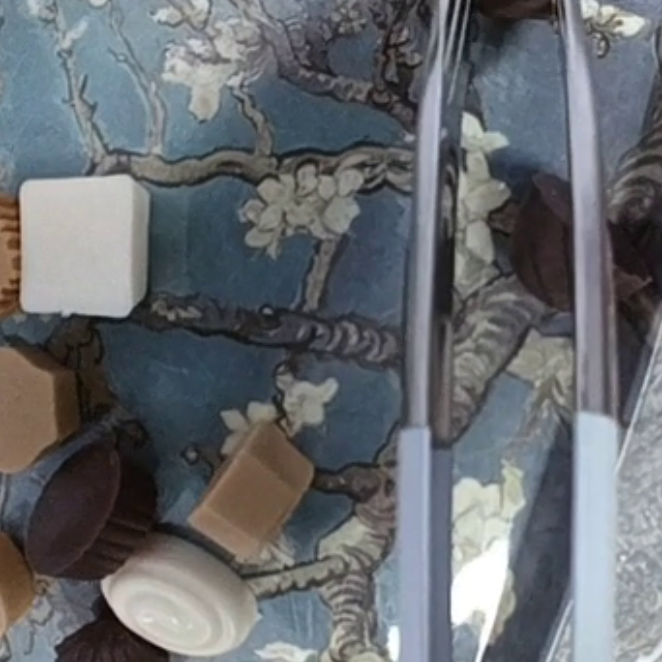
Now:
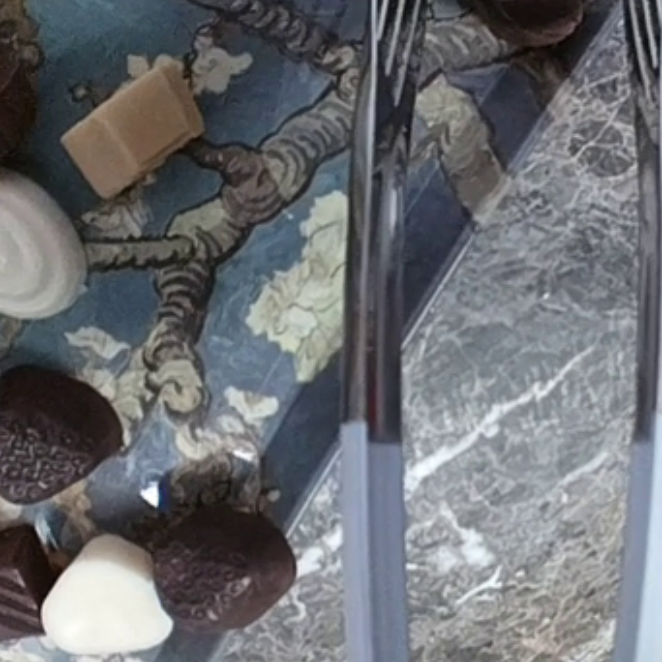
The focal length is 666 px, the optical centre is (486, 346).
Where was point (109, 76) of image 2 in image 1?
[211, 435]
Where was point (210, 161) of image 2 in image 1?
[333, 487]
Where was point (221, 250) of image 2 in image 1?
[372, 559]
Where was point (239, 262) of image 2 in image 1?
[393, 564]
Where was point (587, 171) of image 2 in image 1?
out of view
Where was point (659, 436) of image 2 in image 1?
moved
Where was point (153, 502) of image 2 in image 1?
out of view
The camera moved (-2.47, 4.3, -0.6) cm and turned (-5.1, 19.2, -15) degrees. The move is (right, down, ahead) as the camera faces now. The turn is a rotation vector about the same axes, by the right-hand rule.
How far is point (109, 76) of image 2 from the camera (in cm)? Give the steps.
In image 1: (211, 435)
Lens distortion: too large to triangulate
Depth by eye ≈ 11.6 cm
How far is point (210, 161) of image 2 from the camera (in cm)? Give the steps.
In image 1: (333, 487)
Lens distortion: too large to triangulate
Depth by eye ≈ 13.1 cm
